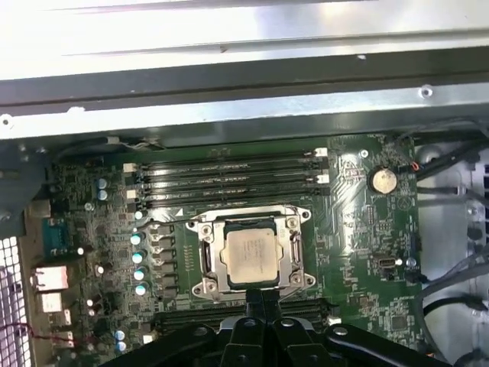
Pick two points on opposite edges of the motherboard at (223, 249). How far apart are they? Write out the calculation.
Physical size: about 30.0 cm
Endpoints: (43, 260), (418, 239)
Apparent size = sqrt((418 - 43)^2 + (260 - 239)^2) = 376 px
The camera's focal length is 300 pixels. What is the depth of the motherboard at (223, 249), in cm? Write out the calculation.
Depth = focal length * physical size / apparent size = 300 * 30.0 / 376 = 23.9 cm
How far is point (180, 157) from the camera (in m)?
0.246
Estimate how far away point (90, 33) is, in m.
0.264
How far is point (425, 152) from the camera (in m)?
0.266
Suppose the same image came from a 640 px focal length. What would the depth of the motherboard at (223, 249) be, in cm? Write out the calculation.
Depth = focal length * physical size / apparent size = 640 * 30.0 / 376 = 51.1 cm
